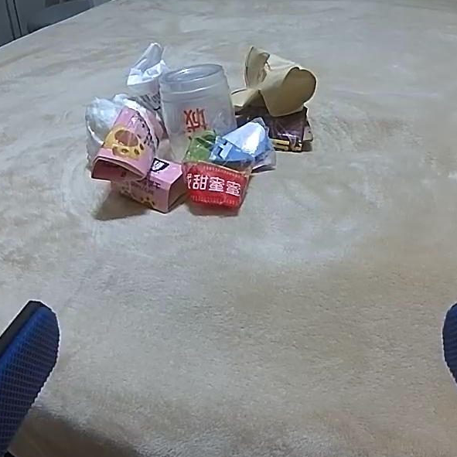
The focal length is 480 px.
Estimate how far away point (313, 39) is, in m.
0.699
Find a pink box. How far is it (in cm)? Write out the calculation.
Pixel: (164, 185)
Endpoints: (141, 202), (161, 159)
Size in pixels = sqrt((161 - 141)**2 + (202 - 159)**2) = 47 px
Actual size ~ 3.5 cm
Distance from the camera = focal length * actual size / size in pixels = 480 * 3.5 / 47 = 35.7 cm
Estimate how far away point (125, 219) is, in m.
0.338
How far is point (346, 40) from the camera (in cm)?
68.7
